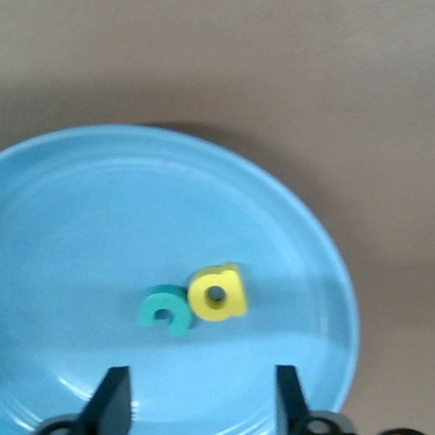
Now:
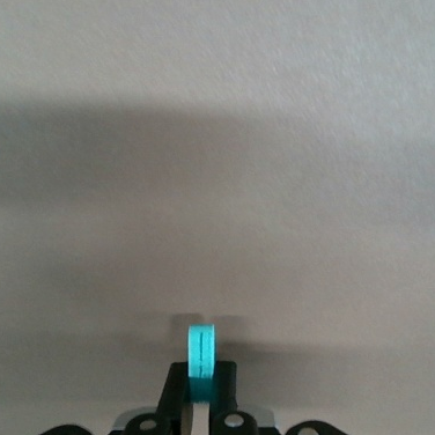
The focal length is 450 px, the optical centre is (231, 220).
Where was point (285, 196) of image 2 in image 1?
out of view
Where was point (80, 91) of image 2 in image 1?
out of view
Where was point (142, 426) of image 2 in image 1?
on the gripper
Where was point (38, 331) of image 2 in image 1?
out of view
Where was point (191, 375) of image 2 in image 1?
on the gripper
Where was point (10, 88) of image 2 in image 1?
out of view
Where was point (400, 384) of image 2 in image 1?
out of view
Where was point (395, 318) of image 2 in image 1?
out of view
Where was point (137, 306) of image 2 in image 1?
out of view
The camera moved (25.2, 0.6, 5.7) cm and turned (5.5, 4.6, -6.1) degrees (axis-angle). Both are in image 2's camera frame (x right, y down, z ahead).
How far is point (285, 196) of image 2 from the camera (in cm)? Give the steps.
In image 1: out of view, so can't triangulate
Depth by eye ≈ 15.3 cm
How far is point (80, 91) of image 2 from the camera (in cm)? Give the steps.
In image 1: out of view, so can't triangulate
Depth by eye ≈ 14.2 cm
